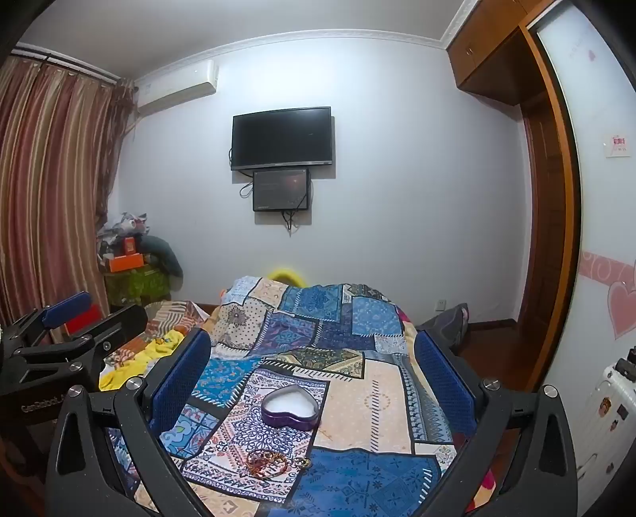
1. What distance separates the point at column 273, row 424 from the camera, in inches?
13.9 in
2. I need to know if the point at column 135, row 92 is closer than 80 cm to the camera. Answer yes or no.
no
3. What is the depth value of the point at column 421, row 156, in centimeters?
153.6 cm
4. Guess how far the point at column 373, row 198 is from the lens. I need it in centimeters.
164.1 cm
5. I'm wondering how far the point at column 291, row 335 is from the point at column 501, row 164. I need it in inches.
81.1 in
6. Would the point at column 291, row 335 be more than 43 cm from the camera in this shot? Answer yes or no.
yes
